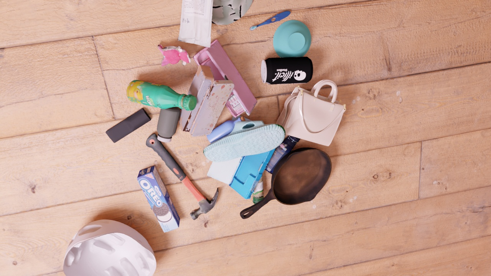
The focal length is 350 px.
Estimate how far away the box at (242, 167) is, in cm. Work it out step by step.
Edge pixels: (245, 118), (245, 199)
Actual span across the view ≈ 26.9 cm
Span in the image = 199 - 118 = 81 px
Depth = focal length × actual span / span in the image = 350 × 26.9 / 81 = 116.2 cm
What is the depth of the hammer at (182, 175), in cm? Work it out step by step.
Edge pixels: (153, 133), (204, 213)
Actual span across the view ≈ 31.5 cm
Span in the image = √((204 - 153)² + (213 - 133)²) = 95 px
Depth = focal length × actual span / span in the image = 350 × 31.5 / 95 = 116.1 cm
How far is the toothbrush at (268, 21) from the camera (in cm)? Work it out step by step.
Edge pixels: (250, 29), (290, 12)
Actual span across the view ≈ 13.2 cm
Span in the image = √((290 - 250)² + (29 - 12)²) = 43 px
Depth = focal length × actual span / span in the image = 350 × 13.2 / 43 = 107.4 cm
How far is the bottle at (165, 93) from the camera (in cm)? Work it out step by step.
Edge pixels: (127, 88), (196, 104)
Actual span across the view ≈ 20.3 cm
Span in the image = √((196 - 127)² + (104 - 88)²) = 71 px
Depth = focal length × actual span / span in the image = 350 × 20.3 / 71 = 100.1 cm
